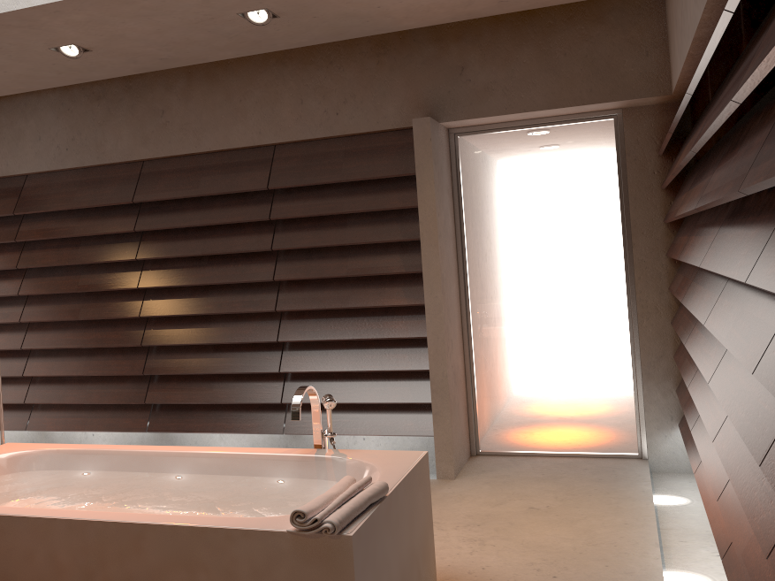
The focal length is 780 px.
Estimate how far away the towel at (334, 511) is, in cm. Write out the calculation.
Endpoints: (296, 529), (388, 484)
Actual span ≈ 30.3 cm
Apparent span = √((388 − 296)² + (529 − 484)²) = 102 px
Depth = focal length × actual span / apparent span = 780 × 30.3 / 102 = 231.7 cm
